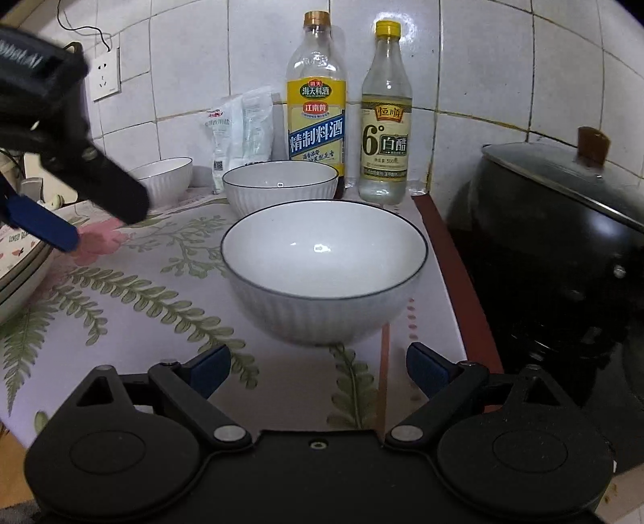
Compare pixel (536, 148) with pixel (341, 310): which one is closer to the camera?
That's pixel (341, 310).

Compare pixel (368, 261) with pixel (376, 139): which one is closer to the camera?
That's pixel (368, 261).

Compare pixel (290, 113) with pixel (83, 186): which one is closer to the camera?
That's pixel (83, 186).

How far does pixel (368, 261) sit from pixel (290, 113)?
About 0.247 m.

How far from the camera would you say pixel (531, 85) is?
0.284 m from the camera.

Judging from the image, how far is pixel (531, 85) from pixel (376, 139)?
Around 0.273 m, point to point.

Q: distance between pixel (83, 186) and pixel (536, 148)?
Roughly 0.467 m.

